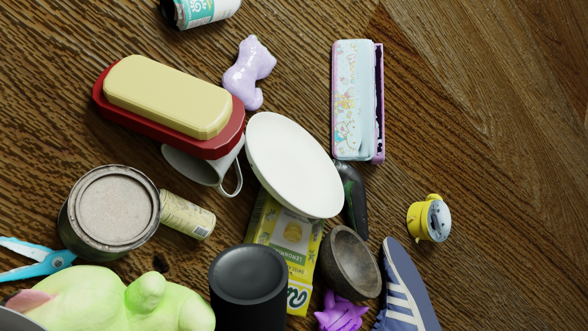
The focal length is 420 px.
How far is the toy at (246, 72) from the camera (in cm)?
61.1
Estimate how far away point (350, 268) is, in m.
0.635
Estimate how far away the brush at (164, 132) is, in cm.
47.5
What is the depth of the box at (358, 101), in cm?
75.2
